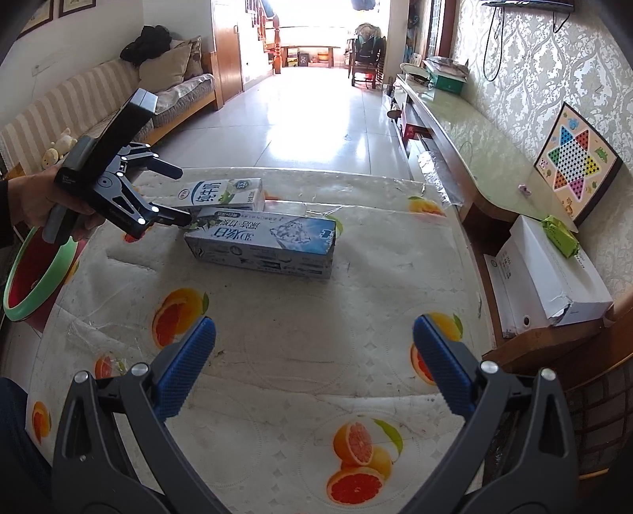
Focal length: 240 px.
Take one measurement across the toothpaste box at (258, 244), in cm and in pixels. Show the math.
Real size: about 5.7 cm
Edges: (256, 269), (262, 212)
Size in the image = sqrt((262 - 256)^2 + (269 - 212)^2) = 57 px
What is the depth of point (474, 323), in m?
0.197
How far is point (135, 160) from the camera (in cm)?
22.0
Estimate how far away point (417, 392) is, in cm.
16.0
